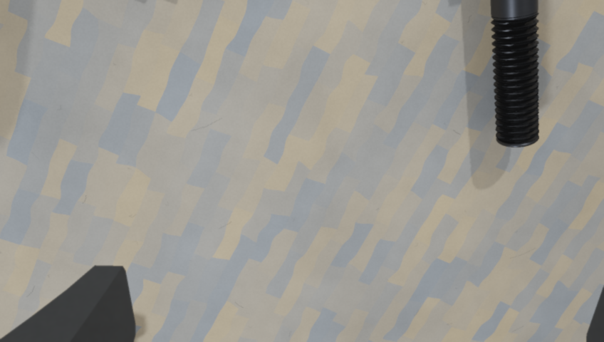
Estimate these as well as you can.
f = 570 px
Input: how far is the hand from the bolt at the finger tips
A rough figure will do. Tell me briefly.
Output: 180 millimeters from the fingertips.
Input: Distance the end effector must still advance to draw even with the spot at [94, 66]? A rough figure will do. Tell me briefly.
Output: 152 millimeters.
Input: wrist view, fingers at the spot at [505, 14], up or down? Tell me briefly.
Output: Move up in the image.
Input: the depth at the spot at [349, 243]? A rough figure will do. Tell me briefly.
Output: Estimated at 300 millimeters.
